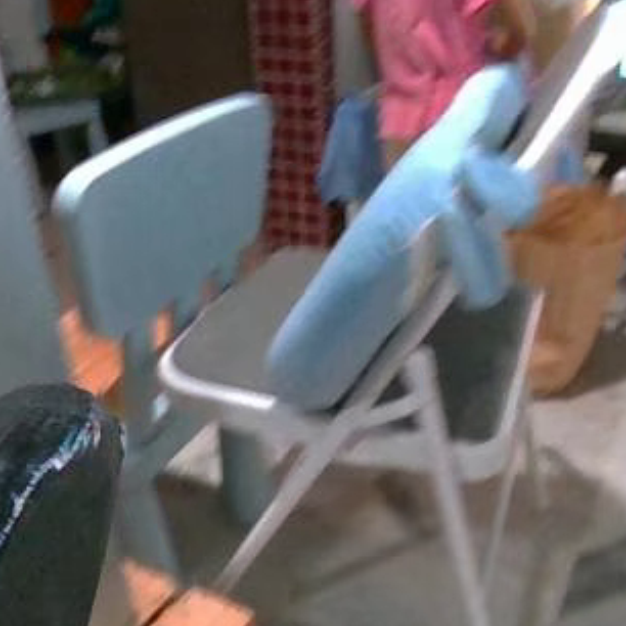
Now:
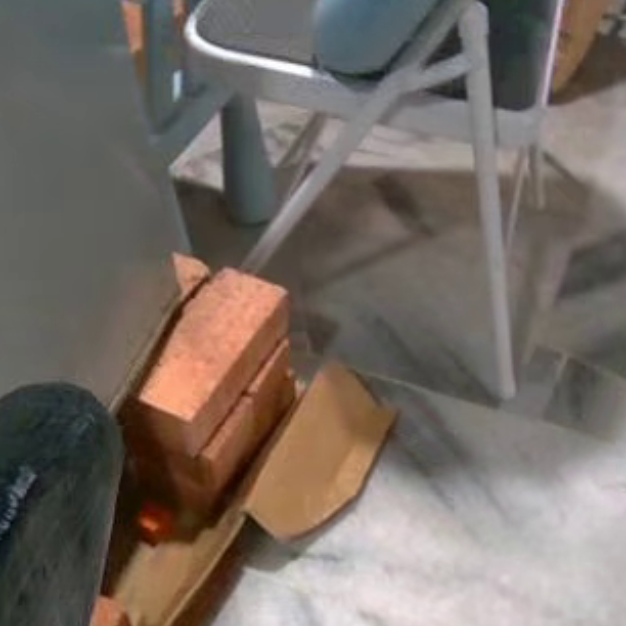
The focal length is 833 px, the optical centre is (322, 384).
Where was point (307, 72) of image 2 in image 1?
[268, 404]
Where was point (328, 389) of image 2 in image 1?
out of view
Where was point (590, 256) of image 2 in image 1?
[597, 563]
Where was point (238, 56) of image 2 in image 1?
[205, 389]
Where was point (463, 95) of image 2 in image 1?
[419, 429]
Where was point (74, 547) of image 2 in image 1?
on the gripper
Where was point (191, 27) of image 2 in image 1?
[165, 360]
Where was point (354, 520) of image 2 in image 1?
out of view
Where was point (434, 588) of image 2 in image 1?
out of view
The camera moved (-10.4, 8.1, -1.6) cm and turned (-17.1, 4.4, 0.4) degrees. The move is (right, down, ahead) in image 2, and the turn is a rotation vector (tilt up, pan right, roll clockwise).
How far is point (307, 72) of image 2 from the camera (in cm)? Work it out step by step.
In image 1: (268, 404)
Lens distortion: small
Without the rotation = (268, 404) rotated by (17.1, -4.4, -0.4) degrees = (199, 149)
Parallax in x = 199 - 307 = -108 px
Pixels from centre = 199 - 322 = -123 px
Depth = (focal length · move right - pixels from centre · move ahead) / parallax = (833 · (-10.4) - (-123) · (-1.6)) / (-108) = (-8663.2 - 196.8) / (-108) = -8860 / (-108) = 82.0 cm
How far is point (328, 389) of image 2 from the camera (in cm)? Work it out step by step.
In image 1: out of view, so can't triangulate
Depth ≈ 99.5 cm
